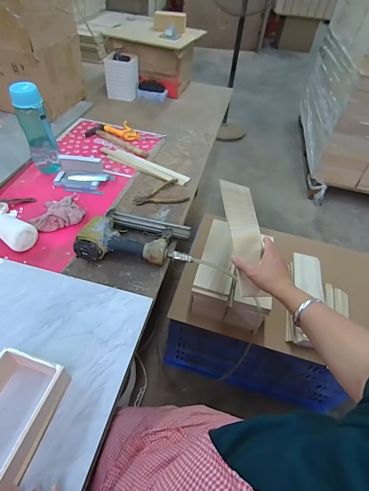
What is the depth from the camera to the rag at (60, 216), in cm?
72.2
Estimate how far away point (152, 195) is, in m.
0.80
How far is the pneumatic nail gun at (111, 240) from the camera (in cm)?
66.2
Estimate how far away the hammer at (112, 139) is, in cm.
97.3
